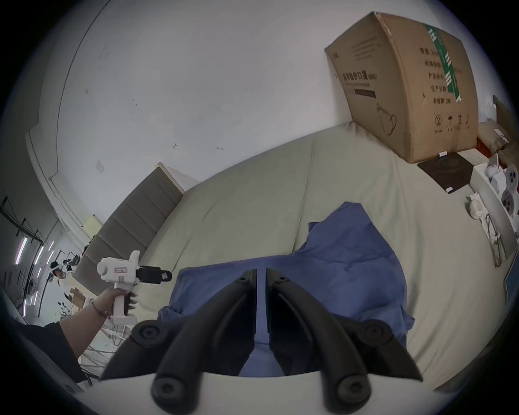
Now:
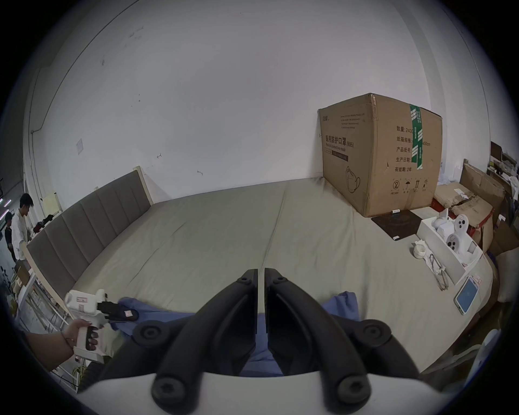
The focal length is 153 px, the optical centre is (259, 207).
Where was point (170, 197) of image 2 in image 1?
[199, 181]
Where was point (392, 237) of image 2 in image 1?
[444, 189]
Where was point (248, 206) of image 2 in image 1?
[275, 170]
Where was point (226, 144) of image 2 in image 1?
[237, 112]
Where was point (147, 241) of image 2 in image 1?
[182, 232]
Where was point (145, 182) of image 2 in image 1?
[171, 174]
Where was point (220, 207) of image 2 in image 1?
[247, 178]
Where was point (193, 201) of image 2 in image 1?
[221, 179]
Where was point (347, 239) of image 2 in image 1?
[393, 195]
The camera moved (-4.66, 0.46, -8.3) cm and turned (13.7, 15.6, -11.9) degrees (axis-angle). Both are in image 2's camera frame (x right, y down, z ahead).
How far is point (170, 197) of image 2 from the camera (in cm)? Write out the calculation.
In image 1: (199, 181)
Lens distortion: too large to triangulate
Estimated depth ≈ 120.8 cm
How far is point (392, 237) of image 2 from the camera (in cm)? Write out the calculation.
In image 1: (444, 189)
Lens distortion: too large to triangulate
Estimated depth ≈ 40.6 cm
